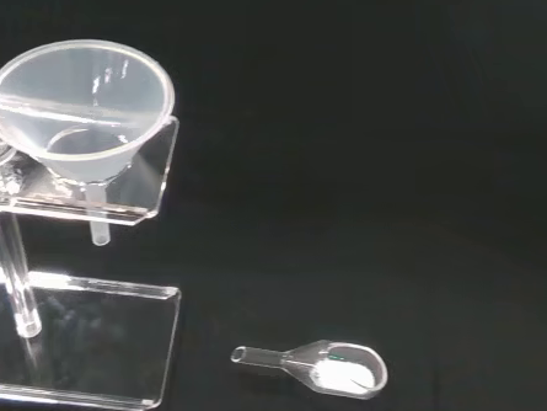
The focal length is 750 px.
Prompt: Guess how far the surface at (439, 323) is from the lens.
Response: About 57 cm

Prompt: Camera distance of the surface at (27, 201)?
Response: About 38 cm

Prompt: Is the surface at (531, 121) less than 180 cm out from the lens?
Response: Yes

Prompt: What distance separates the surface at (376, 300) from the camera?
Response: About 58 cm

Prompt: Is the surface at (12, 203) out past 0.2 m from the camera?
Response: Yes

